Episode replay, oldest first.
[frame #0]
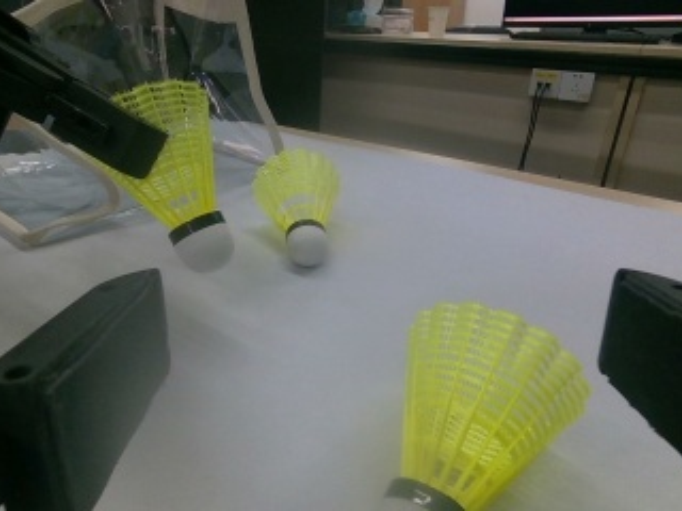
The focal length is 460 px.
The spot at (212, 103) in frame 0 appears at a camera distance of 40 cm.
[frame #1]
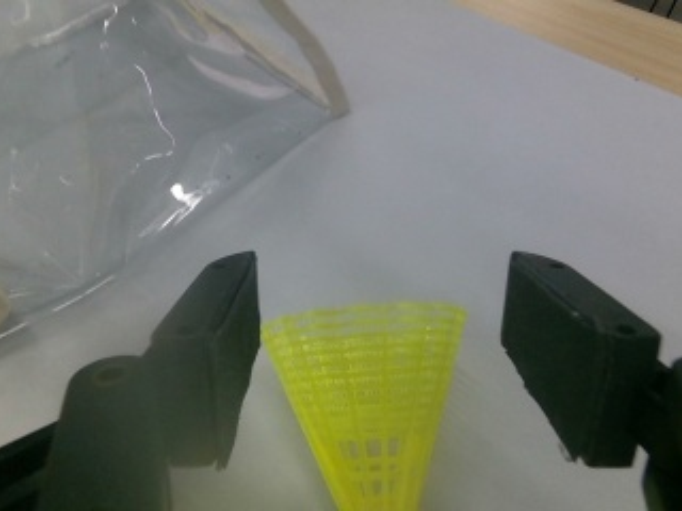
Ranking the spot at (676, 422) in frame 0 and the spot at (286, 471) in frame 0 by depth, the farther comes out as the spot at (286, 471) in frame 0.
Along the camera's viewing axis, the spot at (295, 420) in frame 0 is 19 cm out.
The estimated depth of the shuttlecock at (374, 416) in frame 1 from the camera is 12 cm.
